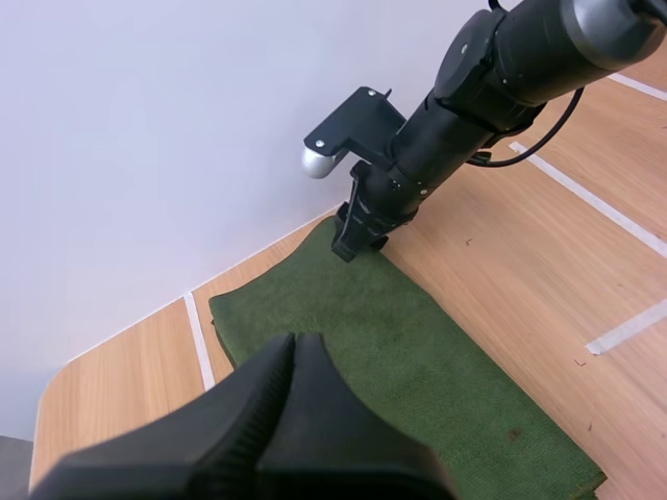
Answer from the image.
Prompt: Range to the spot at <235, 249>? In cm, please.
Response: 50.5

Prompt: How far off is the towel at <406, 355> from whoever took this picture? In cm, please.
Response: 36.4

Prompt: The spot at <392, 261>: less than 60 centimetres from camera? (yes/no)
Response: Yes

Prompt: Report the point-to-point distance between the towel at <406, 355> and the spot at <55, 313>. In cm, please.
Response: 39.6

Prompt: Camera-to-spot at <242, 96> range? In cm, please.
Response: 37.9

